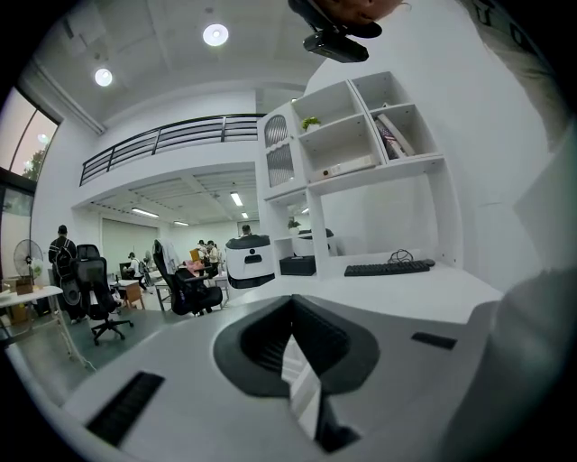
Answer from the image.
Of the keyboard at pixel (388, 268) and the surface at (230, 180), the more distant from the viewpoint is the surface at (230, 180).
Looking through the camera, the surface at (201, 211) is about 4313 mm away.
Of the surface at (345, 185) and the surface at (247, 254), the one farther from the camera is the surface at (247, 254).
A straight line from the keyboard at pixel (388, 268) to the surface at (201, 211) would be 5260 mm long.
The picture puts the surface at (361, 255) at a depth of 776 mm.
The distance between the lens and the surface at (399, 239) is 915 mm.
